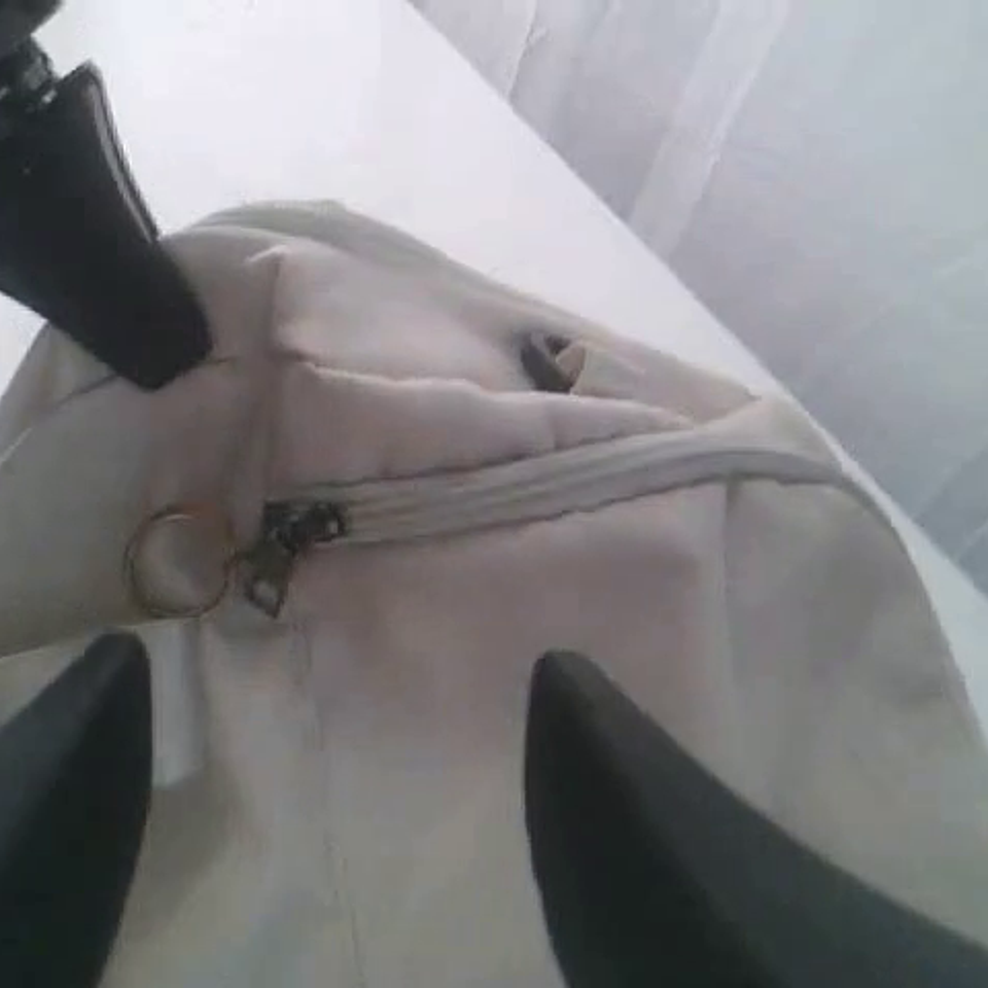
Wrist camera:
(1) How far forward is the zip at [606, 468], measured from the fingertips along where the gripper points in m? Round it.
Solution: 0.13 m
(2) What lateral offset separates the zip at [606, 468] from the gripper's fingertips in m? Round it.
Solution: 0.07 m to the right
